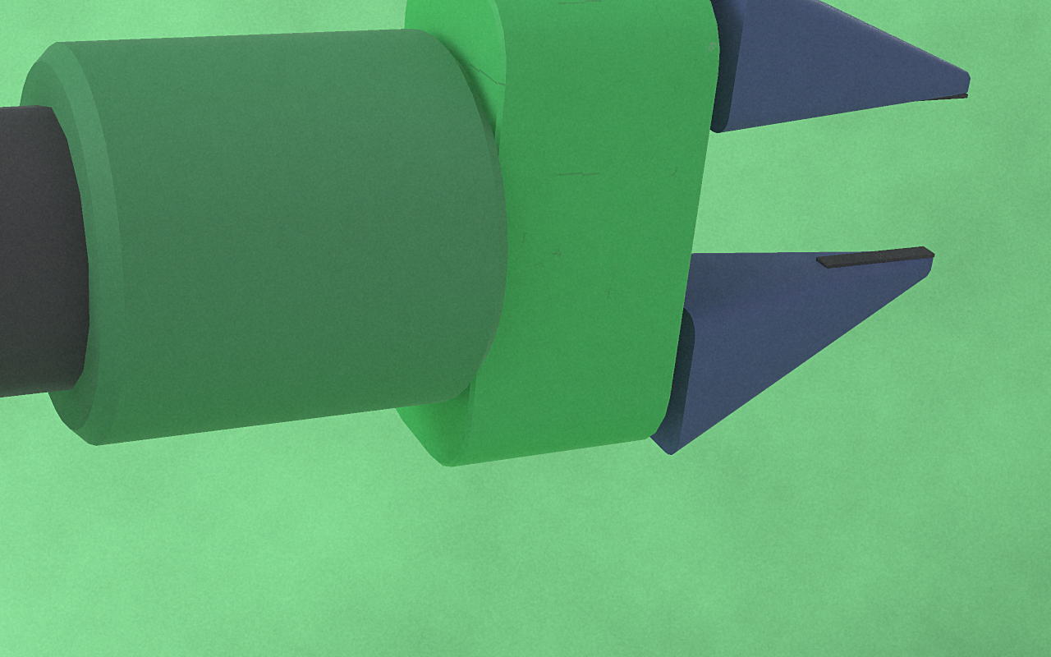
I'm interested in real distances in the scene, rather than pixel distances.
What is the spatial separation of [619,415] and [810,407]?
129mm

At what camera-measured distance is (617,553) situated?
0.475 metres

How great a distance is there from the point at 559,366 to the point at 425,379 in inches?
1.24

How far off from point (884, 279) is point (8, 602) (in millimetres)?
224

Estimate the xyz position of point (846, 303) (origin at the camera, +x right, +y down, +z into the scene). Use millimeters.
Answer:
(66, -5, 404)

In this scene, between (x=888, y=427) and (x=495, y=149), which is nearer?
(x=495, y=149)

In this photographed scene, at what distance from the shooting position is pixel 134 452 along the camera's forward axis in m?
0.489

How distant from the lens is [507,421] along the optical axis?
0.362 metres

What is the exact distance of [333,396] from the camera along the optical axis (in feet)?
1.100

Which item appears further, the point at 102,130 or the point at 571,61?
the point at 571,61

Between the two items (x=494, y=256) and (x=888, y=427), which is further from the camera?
(x=888, y=427)

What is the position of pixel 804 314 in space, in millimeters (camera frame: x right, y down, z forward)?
(57, -3, 397)

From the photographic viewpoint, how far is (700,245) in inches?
20.10

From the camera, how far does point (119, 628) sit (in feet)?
1.541

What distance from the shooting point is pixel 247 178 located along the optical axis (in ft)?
1.023

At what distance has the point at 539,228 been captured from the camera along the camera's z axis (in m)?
0.346

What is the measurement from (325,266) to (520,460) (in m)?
0.177

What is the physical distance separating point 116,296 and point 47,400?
20.1 cm

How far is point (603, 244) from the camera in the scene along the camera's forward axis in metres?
0.353

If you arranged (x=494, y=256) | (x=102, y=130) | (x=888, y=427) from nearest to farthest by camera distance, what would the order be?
(x=102, y=130) → (x=494, y=256) → (x=888, y=427)

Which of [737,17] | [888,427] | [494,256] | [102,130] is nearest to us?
[102,130]

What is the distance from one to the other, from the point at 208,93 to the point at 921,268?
0.170 meters

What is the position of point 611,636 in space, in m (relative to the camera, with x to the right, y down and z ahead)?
(0.021, 0.074, 0.467)
